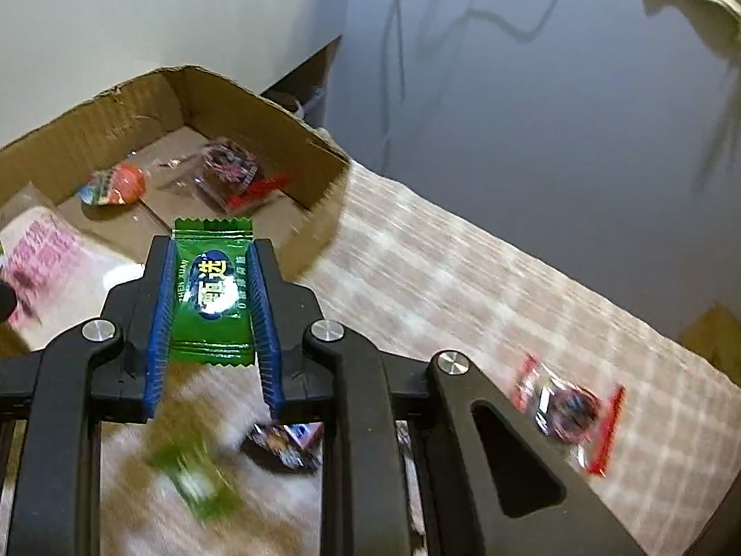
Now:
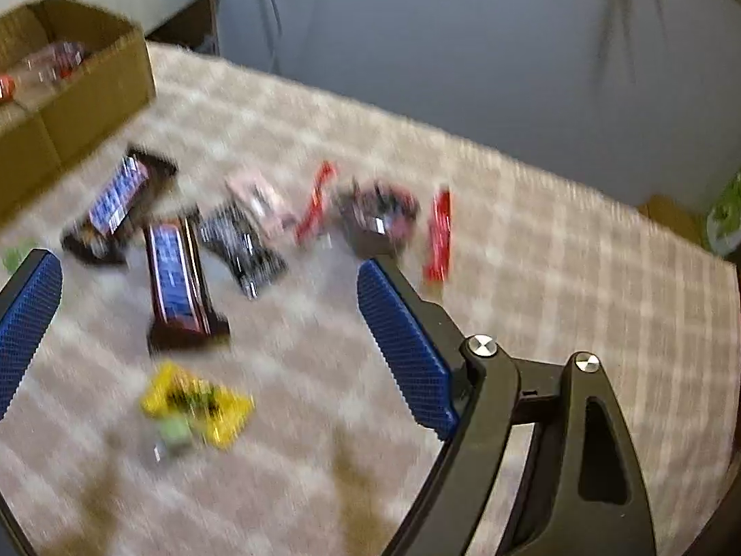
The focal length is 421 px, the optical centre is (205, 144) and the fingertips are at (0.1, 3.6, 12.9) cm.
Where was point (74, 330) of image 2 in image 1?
[253, 543]
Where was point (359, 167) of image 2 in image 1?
[546, 347]
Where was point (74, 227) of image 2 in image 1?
[256, 428]
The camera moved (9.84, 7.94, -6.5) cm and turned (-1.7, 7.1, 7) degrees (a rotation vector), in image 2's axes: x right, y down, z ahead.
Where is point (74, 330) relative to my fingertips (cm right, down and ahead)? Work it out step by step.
In image 1: (253, 543)
Lens distortion: too large to triangulate
Estimated depth ≈ 20.3 cm
Right of the camera ≈ -7.1 cm
Down from the camera ≈ 10.1 cm
From the fingertips = (right, down, depth) - fingertips = (-7.1, 10.1, 20.3) - (0.1, 3.6, 12.9) = (-7.2, 6.5, 7.4) cm
Is that point where the fingertips would close? no
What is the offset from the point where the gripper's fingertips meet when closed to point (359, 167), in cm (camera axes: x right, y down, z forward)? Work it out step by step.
In image 1: (546, 347)
Lens distortion: too large to triangulate
Estimated depth ≈ 26.5 cm
Right of the camera ≈ 10.2 cm
Down from the camera ≈ 1.5 cm
From the fingertips = (right, down, depth) - fingertips = (10.2, 1.5, 26.5) - (0.1, 3.6, 12.9) = (10.1, -2.1, 13.6) cm
Is that point where the fingertips would close? no
